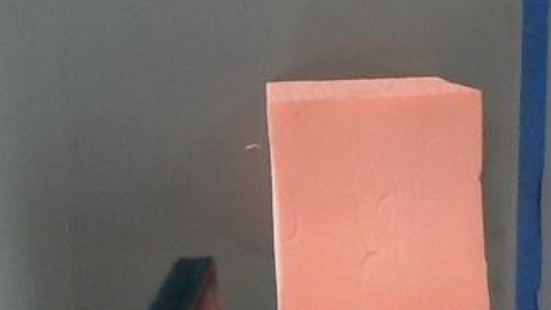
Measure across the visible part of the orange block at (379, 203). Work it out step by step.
Real span: about 5.5 cm
Edge pixels: (274, 208), (481, 199)
Apparent span = sqrt((481 - 274)^2 + (208 - 199)^2) = 207 px
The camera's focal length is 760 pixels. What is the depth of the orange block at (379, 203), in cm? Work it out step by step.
Depth = focal length * real span / apparent span = 760 * 5.5 / 207 = 20.2 cm
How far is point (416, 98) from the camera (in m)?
0.201
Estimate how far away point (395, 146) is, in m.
0.201
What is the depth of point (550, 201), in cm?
27.1
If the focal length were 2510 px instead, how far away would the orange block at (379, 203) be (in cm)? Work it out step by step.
Depth = focal length * real span / apparent span = 2510 * 5.5 / 207 = 66.7 cm
